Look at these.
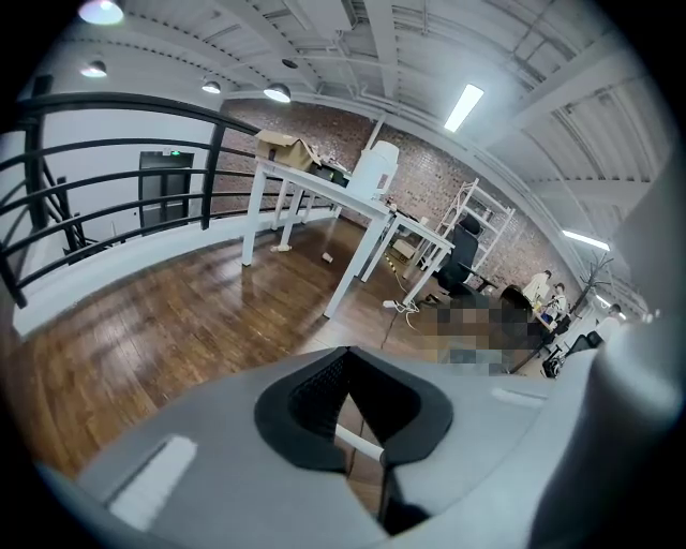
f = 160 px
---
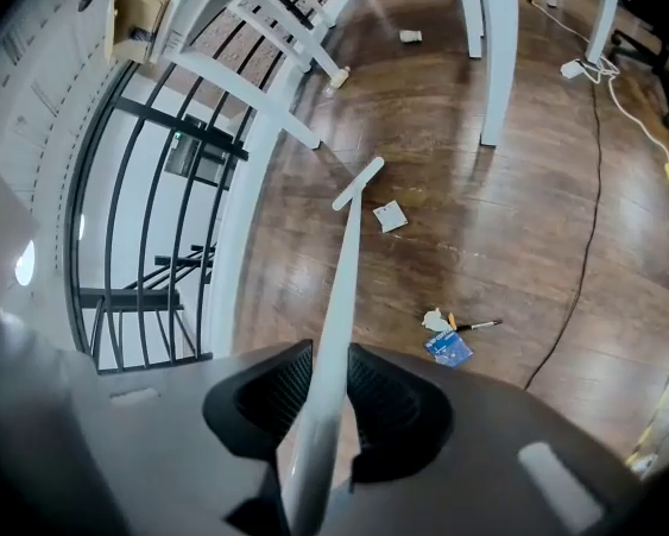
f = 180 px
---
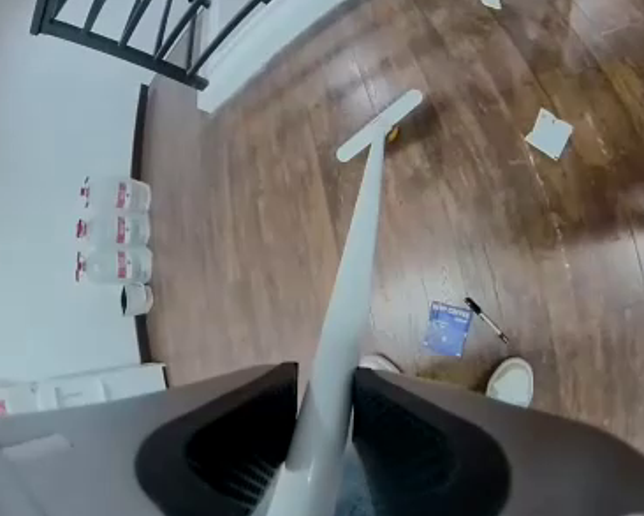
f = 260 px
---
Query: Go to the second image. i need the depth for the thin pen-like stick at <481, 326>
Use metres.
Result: Estimated at 0.43 meters.
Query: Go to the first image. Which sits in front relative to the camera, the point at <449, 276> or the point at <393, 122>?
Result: the point at <449, 276>
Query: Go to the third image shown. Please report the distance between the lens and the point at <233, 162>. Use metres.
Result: Looks like 1.16 meters.
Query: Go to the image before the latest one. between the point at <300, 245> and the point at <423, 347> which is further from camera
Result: The point at <300, 245>, I'd say.
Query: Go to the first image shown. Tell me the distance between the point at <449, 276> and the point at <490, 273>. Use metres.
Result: Somewhere around 3.06 meters.
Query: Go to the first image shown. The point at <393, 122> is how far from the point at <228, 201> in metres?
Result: Roughly 4.31 meters in a straight line.
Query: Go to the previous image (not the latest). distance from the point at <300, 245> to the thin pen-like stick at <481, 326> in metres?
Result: My estimate is 0.75 meters.
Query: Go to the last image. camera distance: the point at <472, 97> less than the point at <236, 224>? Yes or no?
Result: Yes.
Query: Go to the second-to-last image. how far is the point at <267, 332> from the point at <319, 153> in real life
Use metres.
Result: ~0.96 meters
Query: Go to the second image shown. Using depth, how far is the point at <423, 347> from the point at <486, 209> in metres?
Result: approx 0.47 meters
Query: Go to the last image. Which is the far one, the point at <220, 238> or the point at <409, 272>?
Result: The point at <220, 238> sits farther back.
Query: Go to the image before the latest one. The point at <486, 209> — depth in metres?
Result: About 0.43 meters.
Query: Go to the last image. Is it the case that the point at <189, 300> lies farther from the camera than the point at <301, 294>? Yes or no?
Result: Yes.
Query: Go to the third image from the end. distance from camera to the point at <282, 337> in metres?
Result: 0.80 meters, roughly.
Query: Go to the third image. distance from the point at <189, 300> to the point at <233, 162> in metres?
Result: Around 0.80 meters.
